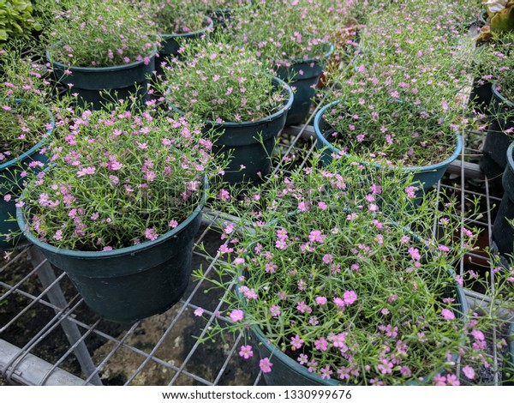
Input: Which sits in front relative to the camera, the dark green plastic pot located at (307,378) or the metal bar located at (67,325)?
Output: The dark green plastic pot
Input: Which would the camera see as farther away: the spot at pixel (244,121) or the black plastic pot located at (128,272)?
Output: The spot at pixel (244,121)
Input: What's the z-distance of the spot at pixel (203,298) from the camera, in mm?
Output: 976 millimeters
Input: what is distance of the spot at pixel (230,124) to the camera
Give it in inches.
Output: 32.8 inches
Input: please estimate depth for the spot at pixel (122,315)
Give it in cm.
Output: 70.9 centimeters
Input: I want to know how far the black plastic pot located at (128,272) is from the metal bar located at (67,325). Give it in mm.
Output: 155 millimeters
